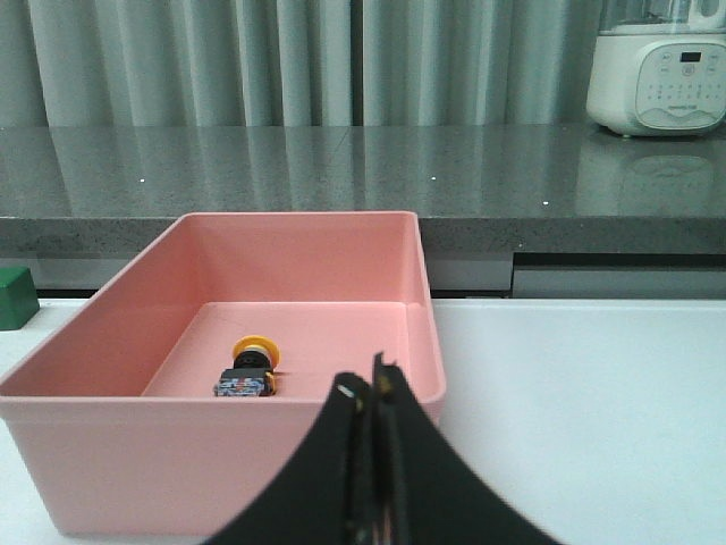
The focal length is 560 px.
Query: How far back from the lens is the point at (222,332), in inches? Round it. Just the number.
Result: 21
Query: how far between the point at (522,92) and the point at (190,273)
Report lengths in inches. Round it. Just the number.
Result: 34
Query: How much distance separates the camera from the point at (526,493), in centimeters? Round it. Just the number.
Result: 35
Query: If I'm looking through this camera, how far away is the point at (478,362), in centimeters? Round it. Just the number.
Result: 49
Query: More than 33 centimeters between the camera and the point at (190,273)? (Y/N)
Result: Y
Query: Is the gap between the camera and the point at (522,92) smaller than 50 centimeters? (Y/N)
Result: N
